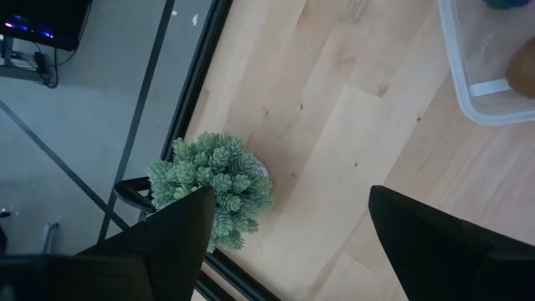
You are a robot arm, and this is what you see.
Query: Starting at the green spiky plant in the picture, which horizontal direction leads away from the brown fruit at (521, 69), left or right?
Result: left
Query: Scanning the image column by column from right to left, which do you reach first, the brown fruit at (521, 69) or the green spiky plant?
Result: the brown fruit
